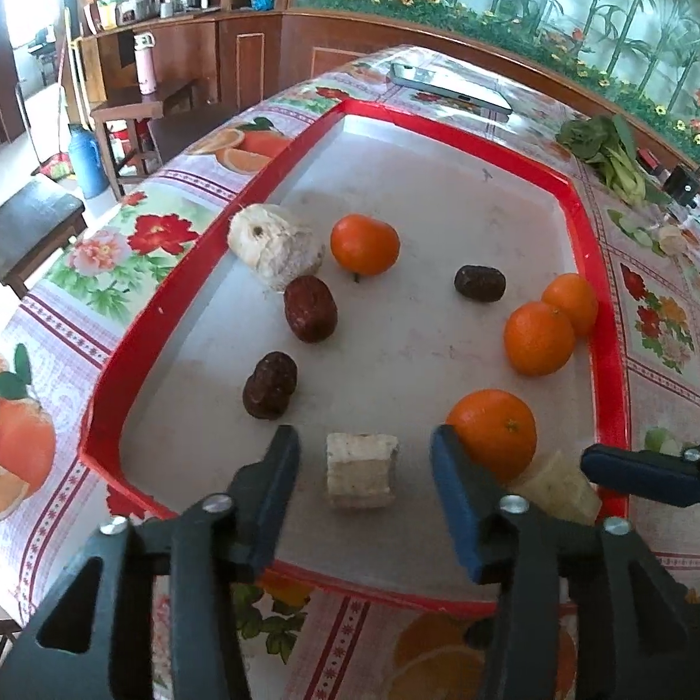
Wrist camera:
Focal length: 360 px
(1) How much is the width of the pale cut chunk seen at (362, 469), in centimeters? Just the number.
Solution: 2.1
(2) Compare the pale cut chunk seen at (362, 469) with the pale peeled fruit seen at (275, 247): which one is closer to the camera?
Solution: pale cut chunk
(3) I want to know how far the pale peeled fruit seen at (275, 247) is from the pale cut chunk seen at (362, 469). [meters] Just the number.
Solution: 0.095
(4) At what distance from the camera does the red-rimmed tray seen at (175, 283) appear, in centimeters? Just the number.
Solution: 13.4
